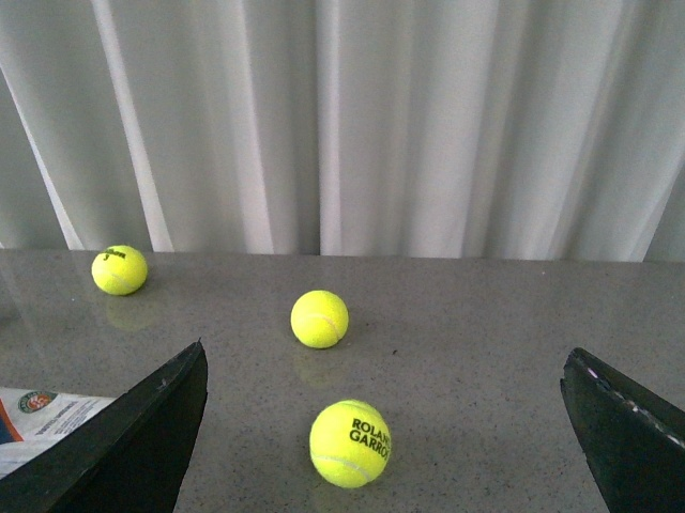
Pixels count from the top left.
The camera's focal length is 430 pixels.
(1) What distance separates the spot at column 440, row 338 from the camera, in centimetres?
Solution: It's roughly 53.0 centimetres from the lens.
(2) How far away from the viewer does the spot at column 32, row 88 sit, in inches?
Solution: I'd estimate 22.5 inches.
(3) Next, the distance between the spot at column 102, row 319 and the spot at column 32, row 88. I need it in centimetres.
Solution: I'd say 32.8 centimetres.
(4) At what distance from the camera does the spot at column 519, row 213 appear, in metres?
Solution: 0.695 metres, roughly.
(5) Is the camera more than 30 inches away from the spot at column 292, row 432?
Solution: No.
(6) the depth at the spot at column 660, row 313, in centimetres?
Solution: 58.3 centimetres or so.
